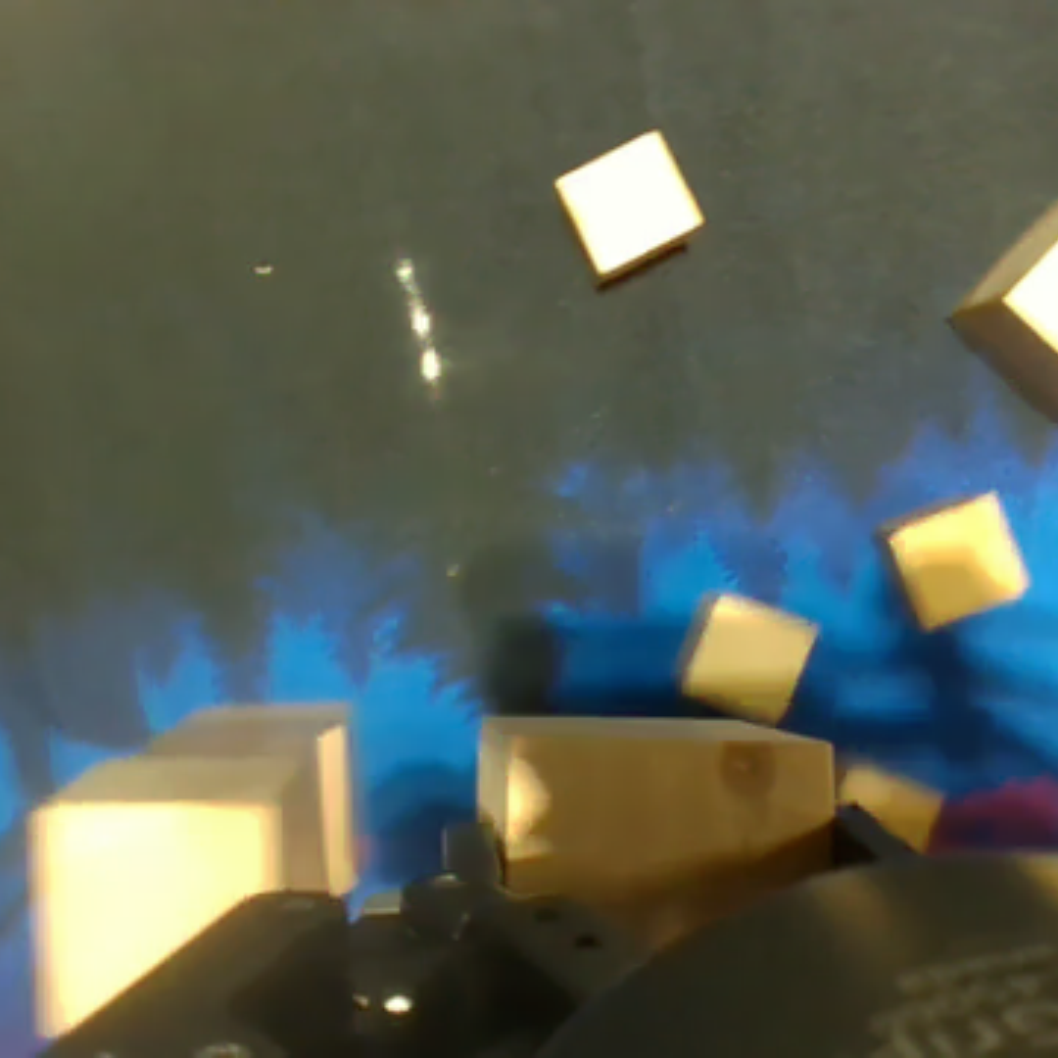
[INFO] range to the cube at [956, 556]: 38 cm
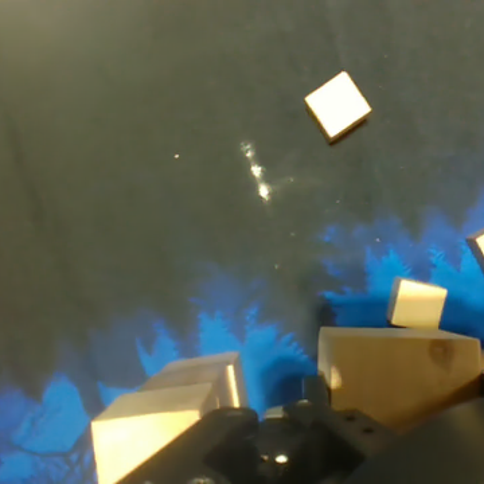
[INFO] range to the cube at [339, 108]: 38 cm
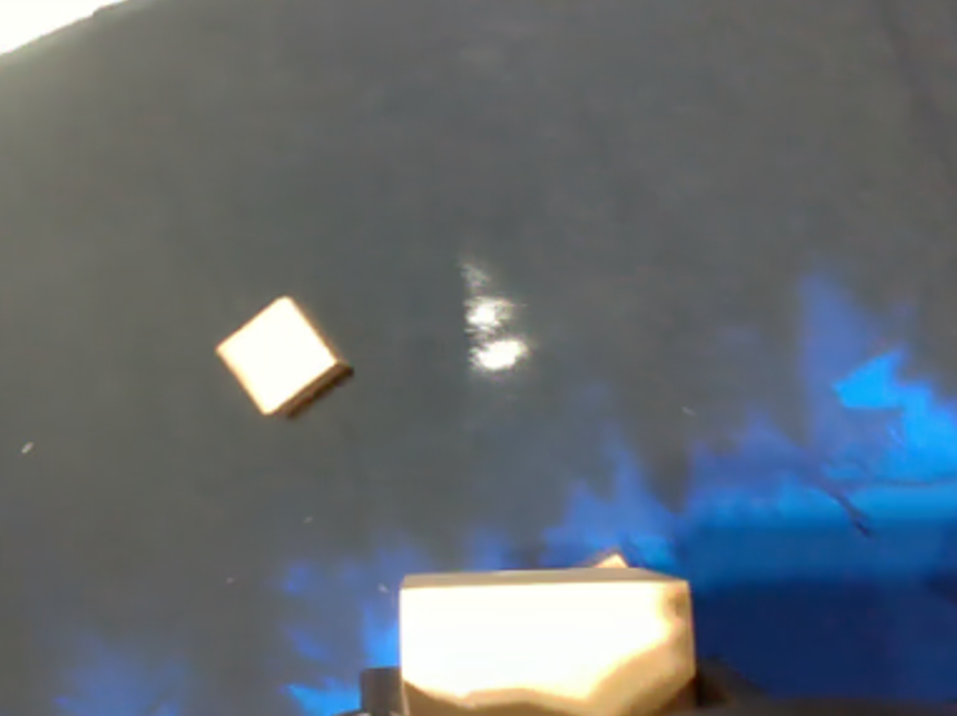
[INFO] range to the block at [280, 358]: 39 cm
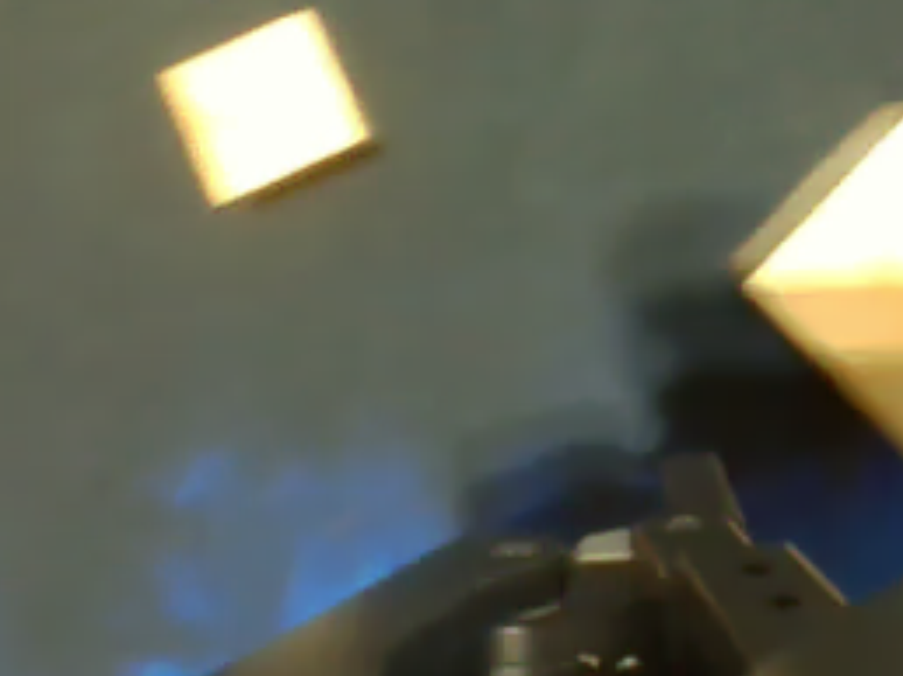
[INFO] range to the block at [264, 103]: 32 cm
